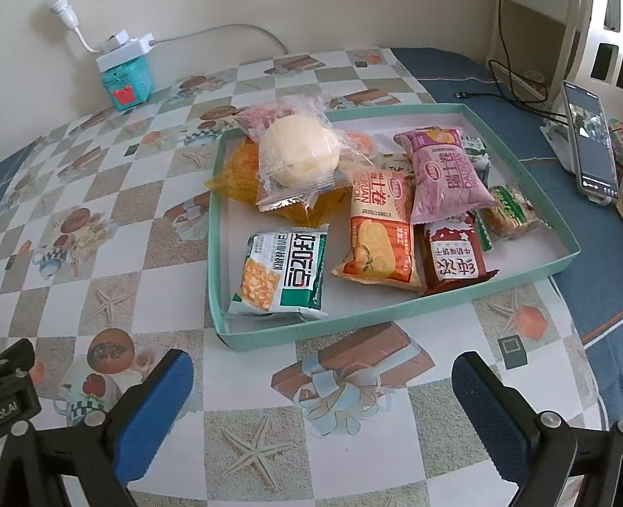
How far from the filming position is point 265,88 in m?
0.44

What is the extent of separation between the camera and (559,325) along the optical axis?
0.19 meters

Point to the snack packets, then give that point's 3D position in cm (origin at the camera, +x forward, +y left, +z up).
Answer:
[373,231], at (21.0, -4.2, 1.5)

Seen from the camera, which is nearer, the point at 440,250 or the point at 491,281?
the point at 491,281

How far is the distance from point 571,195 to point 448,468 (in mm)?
325

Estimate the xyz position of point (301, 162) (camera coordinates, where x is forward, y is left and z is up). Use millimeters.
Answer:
(201, 7, 60)

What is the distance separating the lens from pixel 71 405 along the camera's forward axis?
17.9cm

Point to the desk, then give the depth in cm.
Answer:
[263, 441], 16.6 cm

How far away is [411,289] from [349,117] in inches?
8.49

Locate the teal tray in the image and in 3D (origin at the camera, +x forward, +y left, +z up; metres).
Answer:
(560, 227), at (0.215, -0.223, 0.025)

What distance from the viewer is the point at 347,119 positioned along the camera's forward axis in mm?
331

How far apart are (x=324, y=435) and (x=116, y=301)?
0.21 meters

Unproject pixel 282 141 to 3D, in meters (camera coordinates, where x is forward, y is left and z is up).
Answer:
(0.207, 0.020, 0.078)

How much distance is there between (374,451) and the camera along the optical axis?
15.7cm

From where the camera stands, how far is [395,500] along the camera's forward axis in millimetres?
136

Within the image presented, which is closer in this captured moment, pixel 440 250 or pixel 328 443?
pixel 328 443

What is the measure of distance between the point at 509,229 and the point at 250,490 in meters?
0.27

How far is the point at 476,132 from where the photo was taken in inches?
12.39

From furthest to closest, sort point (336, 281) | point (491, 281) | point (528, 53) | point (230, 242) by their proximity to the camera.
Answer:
point (528, 53) > point (230, 242) > point (336, 281) > point (491, 281)

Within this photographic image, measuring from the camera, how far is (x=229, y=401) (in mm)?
184
